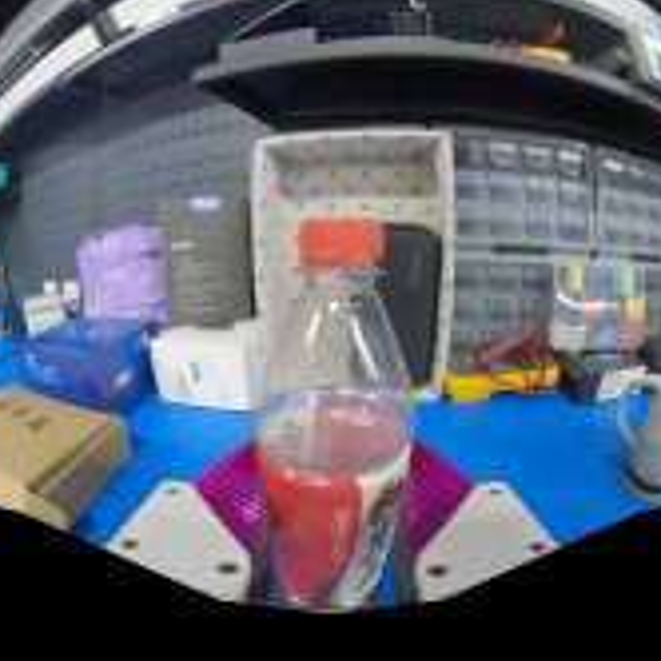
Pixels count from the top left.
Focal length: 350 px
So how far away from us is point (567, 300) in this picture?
41.4 cm
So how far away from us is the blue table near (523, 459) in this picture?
30.7 cm
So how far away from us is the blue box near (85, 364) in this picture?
34.1 cm
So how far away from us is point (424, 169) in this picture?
42.5 cm
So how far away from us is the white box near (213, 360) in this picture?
42.3 cm
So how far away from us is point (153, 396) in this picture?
47.2 cm
